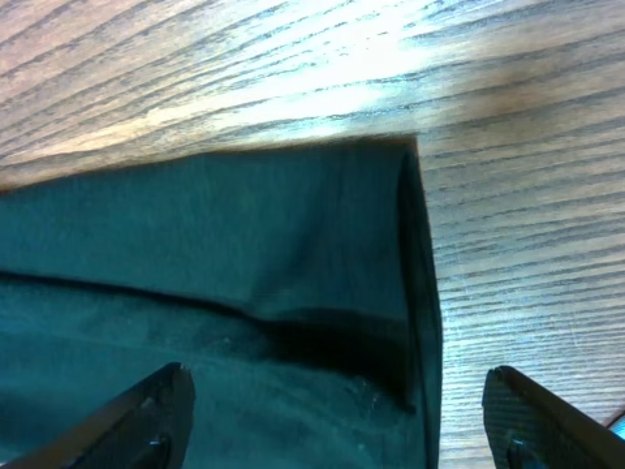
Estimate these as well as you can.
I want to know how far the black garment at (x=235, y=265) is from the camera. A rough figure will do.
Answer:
The depth is 167 mm.
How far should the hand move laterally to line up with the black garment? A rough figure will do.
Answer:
Estimate: 41 mm to the left.
